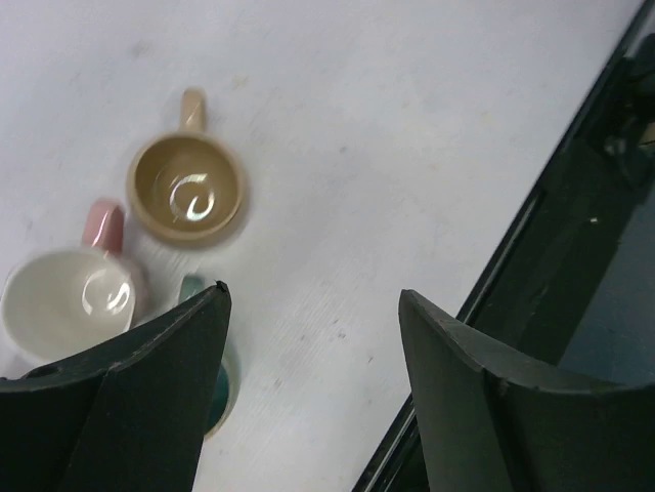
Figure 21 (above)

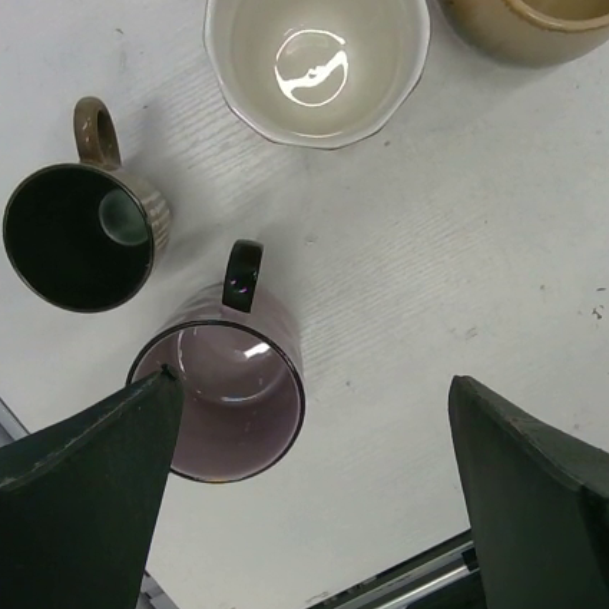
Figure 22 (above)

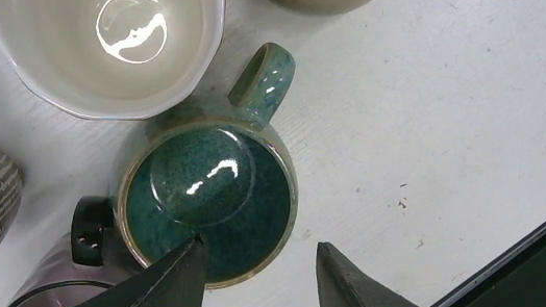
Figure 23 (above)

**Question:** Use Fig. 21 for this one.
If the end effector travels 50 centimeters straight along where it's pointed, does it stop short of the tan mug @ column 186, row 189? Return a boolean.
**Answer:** false

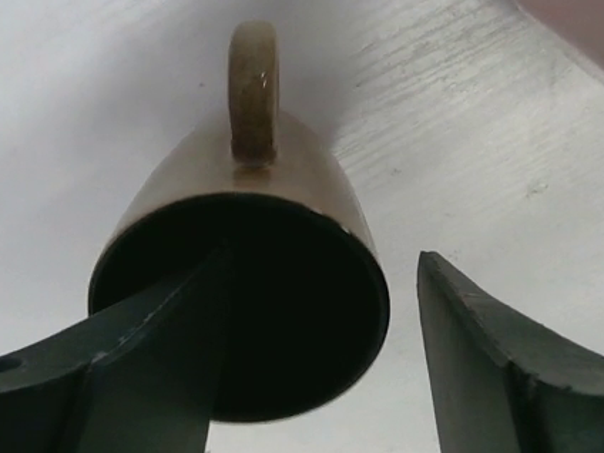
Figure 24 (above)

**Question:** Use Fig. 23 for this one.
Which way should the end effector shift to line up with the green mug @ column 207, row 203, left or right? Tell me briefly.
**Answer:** Should be left.

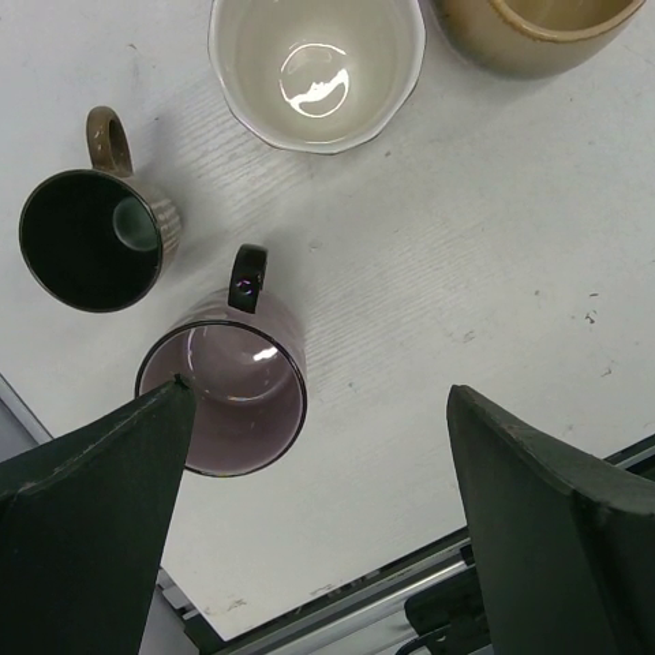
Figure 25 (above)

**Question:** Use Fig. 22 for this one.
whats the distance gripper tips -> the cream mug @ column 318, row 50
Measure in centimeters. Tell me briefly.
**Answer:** 23.2 centimeters in a straight line.

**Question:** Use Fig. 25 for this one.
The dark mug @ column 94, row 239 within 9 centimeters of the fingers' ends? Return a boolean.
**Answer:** false

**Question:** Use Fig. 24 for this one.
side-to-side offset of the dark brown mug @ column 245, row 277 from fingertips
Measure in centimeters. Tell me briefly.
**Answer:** 2.5 centimeters left, approximately.

